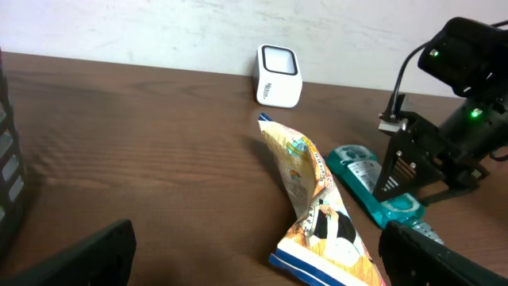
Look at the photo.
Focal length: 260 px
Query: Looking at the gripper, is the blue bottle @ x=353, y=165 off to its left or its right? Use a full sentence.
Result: Relative to the gripper, the blue bottle @ x=353, y=165 is on the right.
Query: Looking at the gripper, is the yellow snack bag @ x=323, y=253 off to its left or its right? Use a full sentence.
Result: Relative to the gripper, the yellow snack bag @ x=323, y=253 is on the right.
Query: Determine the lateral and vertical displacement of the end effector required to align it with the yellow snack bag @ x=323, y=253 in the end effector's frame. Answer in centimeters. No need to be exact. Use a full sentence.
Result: In the gripper frame, pointing the fingers straight at the yellow snack bag @ x=323, y=253 calls for a shift of 6 cm to the right and 10 cm down.
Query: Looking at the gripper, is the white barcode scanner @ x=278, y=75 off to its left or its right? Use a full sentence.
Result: Relative to the gripper, the white barcode scanner @ x=278, y=75 is on the right.
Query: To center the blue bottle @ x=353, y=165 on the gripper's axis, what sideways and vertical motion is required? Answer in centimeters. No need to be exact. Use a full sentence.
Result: In gripper coordinates, pointing the fingers straight at the blue bottle @ x=353, y=165 calls for a shift of 14 cm to the right and 11 cm down.
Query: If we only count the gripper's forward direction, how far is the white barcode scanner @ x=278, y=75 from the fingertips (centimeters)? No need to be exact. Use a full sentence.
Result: Counting only the direction the gripper points, the white barcode scanner @ x=278, y=75 is ahead of the jaw tips by 43 cm.
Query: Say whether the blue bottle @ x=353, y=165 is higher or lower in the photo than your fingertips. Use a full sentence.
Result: In the photo, the blue bottle @ x=353, y=165 appears higher than the fingertips.
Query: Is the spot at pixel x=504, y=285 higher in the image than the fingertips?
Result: No.
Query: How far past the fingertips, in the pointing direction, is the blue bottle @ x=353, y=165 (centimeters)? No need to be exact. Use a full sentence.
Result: Along the tool axis, the blue bottle @ x=353, y=165 sits beyond the tool tip by 24 cm.
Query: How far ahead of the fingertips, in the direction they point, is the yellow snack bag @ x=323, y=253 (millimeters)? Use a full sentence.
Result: The approach-axis offset between the TCP and the yellow snack bag @ x=323, y=253 is 77 mm.
